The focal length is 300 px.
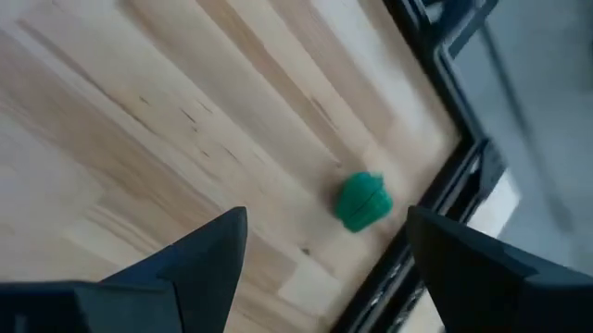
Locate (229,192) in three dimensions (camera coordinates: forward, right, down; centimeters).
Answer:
(24.2, -5.8, 2.0)

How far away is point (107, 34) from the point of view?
186 millimetres

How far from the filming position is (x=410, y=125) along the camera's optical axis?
12.92 inches

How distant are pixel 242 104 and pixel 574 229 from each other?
291.5cm

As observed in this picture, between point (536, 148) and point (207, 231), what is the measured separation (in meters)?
2.31

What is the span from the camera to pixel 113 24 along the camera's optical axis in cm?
18.7

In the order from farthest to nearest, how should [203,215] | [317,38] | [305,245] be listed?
[305,245], [317,38], [203,215]

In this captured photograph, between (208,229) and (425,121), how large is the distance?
312 mm

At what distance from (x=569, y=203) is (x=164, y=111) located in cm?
278.1

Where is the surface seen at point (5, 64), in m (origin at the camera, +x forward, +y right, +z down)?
(0.167, -0.166, -0.058)

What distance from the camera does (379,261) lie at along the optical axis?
1.110ft

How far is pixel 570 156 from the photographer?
2.08 metres

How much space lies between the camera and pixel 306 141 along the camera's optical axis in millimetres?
268

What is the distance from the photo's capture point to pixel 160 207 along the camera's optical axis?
218 millimetres

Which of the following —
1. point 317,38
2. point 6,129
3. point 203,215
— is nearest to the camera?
point 6,129

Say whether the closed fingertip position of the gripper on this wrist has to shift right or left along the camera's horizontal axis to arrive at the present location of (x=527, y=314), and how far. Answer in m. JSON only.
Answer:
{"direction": "right", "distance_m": 0.032}

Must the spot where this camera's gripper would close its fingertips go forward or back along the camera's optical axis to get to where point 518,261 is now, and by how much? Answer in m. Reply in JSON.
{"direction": "back", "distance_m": 0.043}

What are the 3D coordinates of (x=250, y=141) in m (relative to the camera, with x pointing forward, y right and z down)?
(0.244, -0.042, -0.021)

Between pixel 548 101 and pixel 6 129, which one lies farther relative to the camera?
pixel 548 101

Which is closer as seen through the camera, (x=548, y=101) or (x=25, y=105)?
(x=25, y=105)

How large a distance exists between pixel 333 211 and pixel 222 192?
11.1cm

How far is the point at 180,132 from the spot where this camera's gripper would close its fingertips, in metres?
0.15

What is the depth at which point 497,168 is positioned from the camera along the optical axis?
39.3 cm

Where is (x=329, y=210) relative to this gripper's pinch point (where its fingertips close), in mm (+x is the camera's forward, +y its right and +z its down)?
(184, 16, 22)

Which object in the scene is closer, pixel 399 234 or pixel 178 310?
pixel 178 310

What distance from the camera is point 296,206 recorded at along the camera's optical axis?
27.5 cm

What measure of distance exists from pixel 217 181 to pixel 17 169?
11.8cm
